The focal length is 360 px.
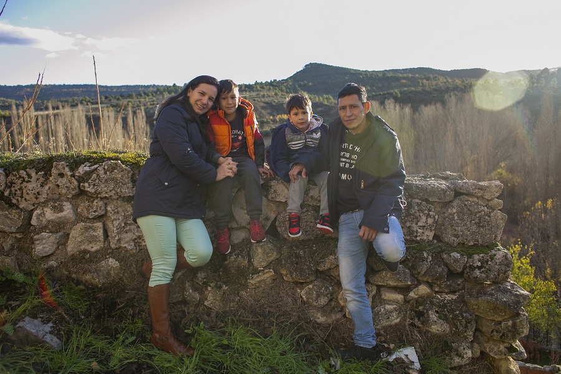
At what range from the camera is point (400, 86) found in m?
35.8

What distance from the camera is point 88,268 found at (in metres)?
2.91

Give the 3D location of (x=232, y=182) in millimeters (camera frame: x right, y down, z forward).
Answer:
(-400, -34, 3006)

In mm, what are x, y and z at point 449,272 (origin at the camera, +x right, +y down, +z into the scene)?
(1423, 715, 3012)

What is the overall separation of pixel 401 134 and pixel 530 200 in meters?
6.33

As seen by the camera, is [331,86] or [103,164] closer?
[103,164]

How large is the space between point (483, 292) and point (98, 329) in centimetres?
302

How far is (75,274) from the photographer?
2916 mm

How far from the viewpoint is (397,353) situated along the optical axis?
109 inches

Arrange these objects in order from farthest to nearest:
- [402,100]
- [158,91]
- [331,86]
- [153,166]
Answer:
[331,86] → [158,91] → [402,100] → [153,166]

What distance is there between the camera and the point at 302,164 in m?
3.04

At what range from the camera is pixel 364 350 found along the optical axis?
2650 millimetres

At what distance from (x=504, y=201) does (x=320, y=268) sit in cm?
1139

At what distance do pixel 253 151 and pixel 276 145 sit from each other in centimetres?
22

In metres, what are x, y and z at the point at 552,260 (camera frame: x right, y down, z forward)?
(5.71, 1.55, 7.52)

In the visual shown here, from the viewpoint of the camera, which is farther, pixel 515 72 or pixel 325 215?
pixel 515 72

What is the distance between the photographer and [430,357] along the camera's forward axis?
2.82 meters

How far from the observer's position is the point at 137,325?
2701mm

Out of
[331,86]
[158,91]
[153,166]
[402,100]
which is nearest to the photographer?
[153,166]

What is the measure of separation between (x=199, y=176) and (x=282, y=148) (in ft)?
2.94

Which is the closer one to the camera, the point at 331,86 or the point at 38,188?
the point at 38,188

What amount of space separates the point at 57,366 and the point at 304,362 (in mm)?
1649

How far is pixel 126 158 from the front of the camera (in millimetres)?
3090
